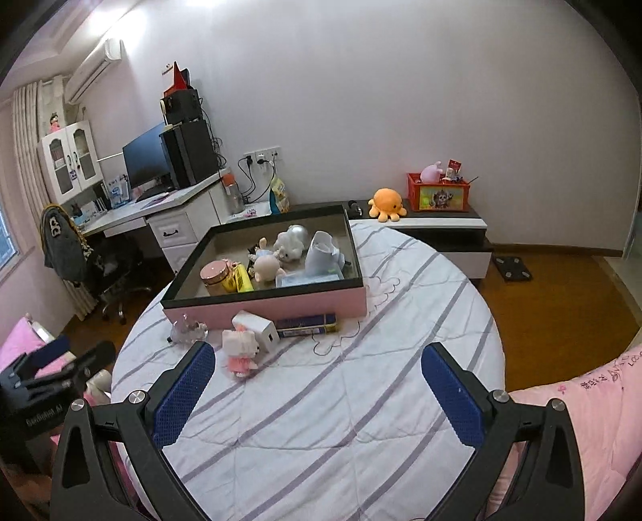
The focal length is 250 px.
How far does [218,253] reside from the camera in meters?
0.496

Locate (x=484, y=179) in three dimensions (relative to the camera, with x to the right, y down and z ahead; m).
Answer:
(1.055, -0.596, 1.203)

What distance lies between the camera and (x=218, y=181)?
1.350 meters

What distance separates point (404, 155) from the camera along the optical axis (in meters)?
1.247

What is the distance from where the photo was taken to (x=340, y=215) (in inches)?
18.51

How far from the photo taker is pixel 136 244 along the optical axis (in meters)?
1.606

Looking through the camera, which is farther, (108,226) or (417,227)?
(108,226)

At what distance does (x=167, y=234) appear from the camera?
1.167m

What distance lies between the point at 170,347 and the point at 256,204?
136.8 centimetres

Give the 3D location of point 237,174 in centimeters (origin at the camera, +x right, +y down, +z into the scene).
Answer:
(-51.2, -65.5, 146.1)

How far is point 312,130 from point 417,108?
62.5 cm

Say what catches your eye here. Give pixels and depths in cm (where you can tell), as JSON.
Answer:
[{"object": "small white box", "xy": [259, 327], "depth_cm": 27.0}, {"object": "low cabinet", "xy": [441, 225], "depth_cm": 107.6}, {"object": "dark blue tin", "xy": [307, 324], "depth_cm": 29.5}, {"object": "clear glass bottle", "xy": [189, 331]}]

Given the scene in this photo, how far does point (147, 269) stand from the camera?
2.026 metres

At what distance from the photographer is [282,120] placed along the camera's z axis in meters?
1.229

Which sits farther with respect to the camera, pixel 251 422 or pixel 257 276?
pixel 257 276

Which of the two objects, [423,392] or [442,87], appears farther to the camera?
[442,87]

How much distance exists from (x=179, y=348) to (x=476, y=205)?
5.527 ft

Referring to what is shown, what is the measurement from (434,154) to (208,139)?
1357mm
